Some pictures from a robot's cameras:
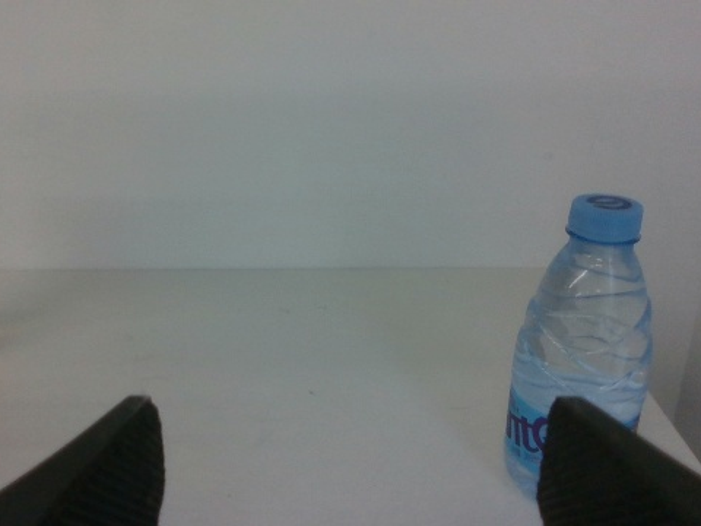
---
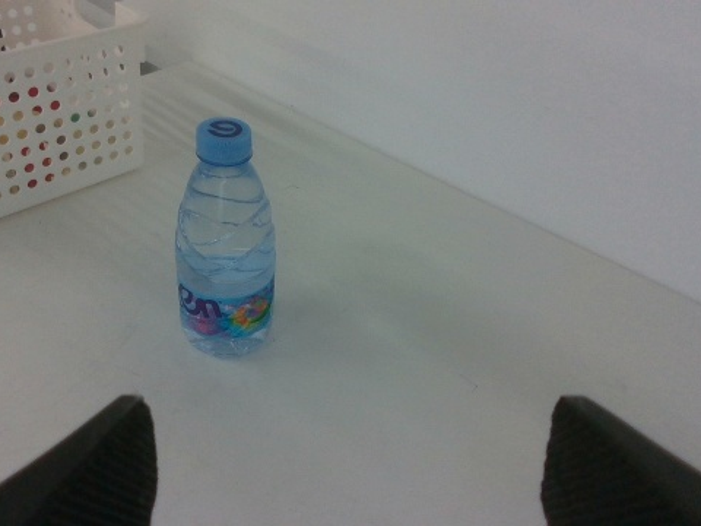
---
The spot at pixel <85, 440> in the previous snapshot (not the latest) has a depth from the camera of 9.4 centimeters.
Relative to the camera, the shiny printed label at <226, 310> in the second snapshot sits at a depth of 41.9 centimeters.
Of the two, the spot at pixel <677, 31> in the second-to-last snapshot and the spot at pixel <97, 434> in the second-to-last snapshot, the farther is the spot at pixel <677, 31> in the second-to-last snapshot.
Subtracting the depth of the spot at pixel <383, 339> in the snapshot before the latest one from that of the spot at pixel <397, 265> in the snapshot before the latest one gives 13.1 centimeters.
